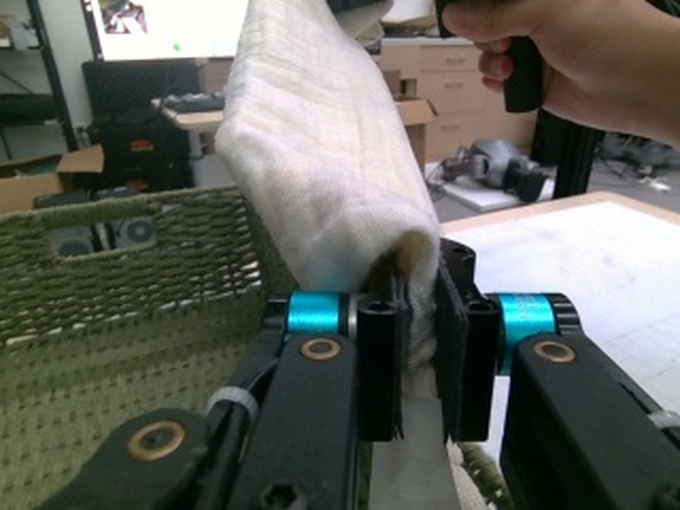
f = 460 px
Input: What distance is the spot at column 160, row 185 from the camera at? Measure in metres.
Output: Estimated at 2.788 metres.
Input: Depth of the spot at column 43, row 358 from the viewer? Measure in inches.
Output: About 15.6 inches.
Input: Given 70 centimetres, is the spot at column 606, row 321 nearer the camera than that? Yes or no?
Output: Yes
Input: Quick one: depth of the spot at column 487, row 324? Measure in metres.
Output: Depth: 0.080 metres.
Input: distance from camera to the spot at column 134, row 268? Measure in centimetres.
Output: The depth is 43.2 centimetres.
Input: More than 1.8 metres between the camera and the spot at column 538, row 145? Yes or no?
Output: Yes
